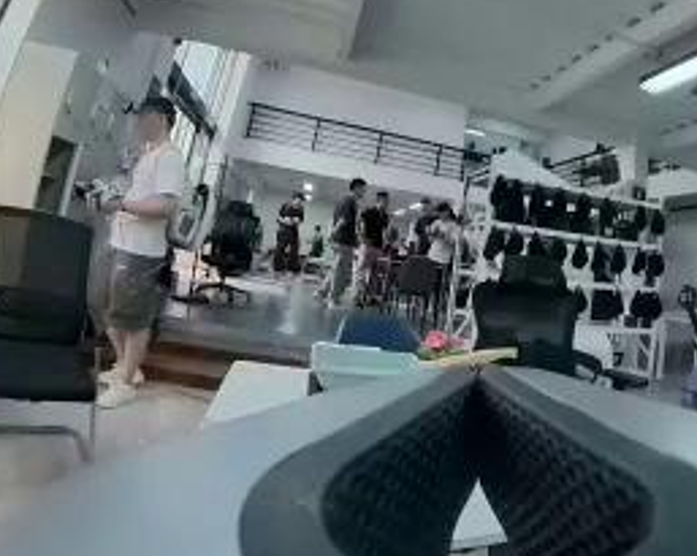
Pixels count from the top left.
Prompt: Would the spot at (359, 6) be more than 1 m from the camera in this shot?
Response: yes

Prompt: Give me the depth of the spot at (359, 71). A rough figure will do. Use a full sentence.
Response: From the lens, the spot at (359, 71) is about 3.5 m away.

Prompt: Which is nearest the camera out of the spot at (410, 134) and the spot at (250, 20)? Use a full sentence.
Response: The spot at (410, 134) and the spot at (250, 20) differ in depth, and the closer of them is the spot at (250, 20).

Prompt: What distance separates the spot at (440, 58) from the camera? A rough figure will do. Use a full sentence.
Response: From the look of it, the spot at (440, 58) is 3.3 m from the camera.

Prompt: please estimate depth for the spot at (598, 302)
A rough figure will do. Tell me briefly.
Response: The depth at the spot at (598, 302) is 3.5 m.

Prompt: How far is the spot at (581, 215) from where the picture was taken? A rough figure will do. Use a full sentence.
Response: Seen from the camera, the spot at (581, 215) lies at a depth of 3.2 m.

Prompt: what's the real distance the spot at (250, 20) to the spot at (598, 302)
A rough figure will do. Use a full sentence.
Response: Measured point to point, the spot at (250, 20) and the spot at (598, 302) are 4.2 m apart.

